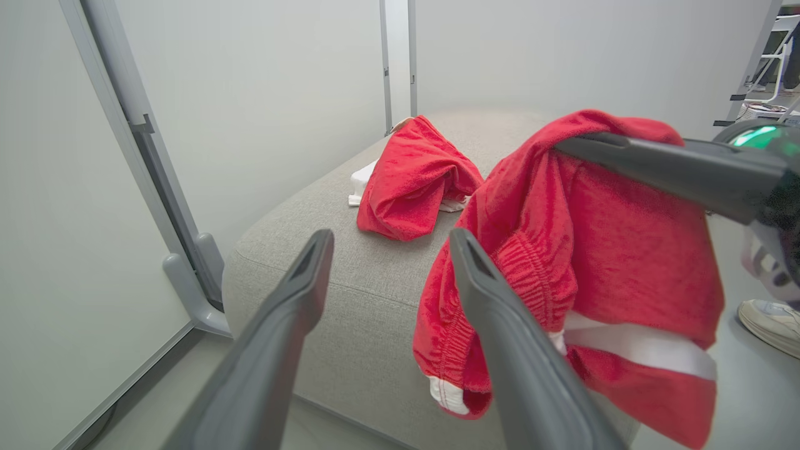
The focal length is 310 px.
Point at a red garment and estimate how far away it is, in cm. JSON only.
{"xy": [423, 174], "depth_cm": 34.6}
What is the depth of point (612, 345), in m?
0.15
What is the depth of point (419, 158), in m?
0.36
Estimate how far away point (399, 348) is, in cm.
32.4
